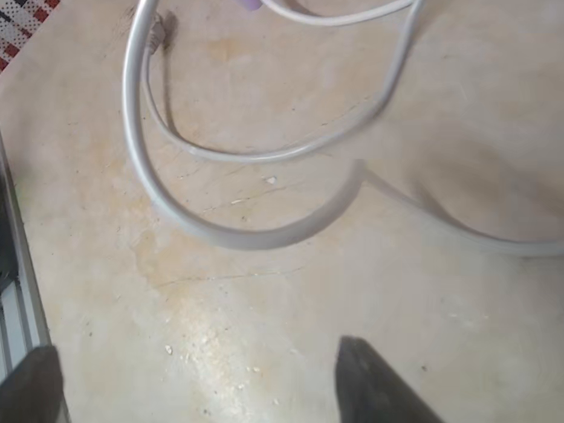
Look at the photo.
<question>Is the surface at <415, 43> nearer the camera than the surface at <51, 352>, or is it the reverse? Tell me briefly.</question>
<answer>The nearer one is the surface at <51, 352>.</answer>
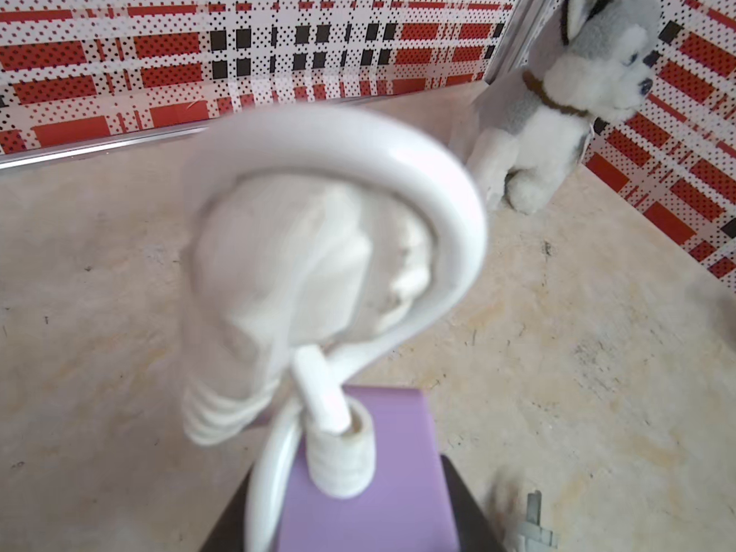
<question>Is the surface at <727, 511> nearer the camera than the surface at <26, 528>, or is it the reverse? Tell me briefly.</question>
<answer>The nearer one is the surface at <26, 528>.</answer>
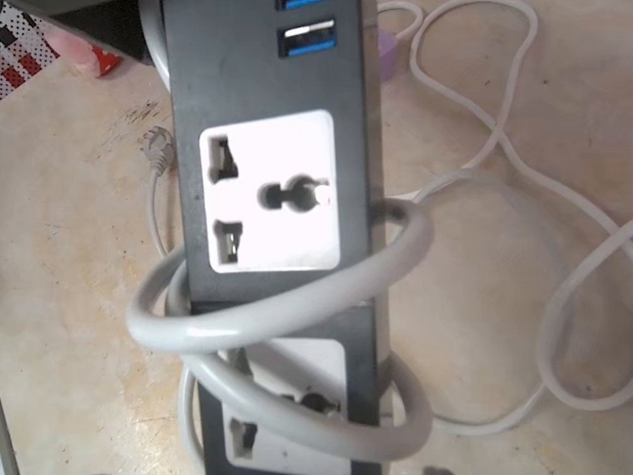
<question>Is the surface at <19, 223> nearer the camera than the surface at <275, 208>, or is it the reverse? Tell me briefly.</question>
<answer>The nearer one is the surface at <275, 208>.</answer>
